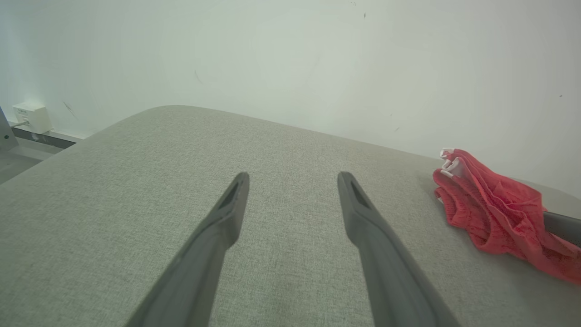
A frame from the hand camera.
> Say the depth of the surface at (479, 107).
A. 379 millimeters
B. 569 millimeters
B. 569 millimeters
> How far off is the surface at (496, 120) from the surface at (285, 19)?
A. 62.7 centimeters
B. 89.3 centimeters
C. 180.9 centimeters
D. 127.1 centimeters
A. 62.7 centimeters
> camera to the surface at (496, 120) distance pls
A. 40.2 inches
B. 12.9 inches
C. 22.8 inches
C. 22.8 inches
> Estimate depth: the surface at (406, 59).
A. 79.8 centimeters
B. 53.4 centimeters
B. 53.4 centimeters
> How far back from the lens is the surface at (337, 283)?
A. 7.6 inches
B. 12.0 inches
A. 7.6 inches
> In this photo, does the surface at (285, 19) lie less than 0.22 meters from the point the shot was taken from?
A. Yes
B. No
B. No
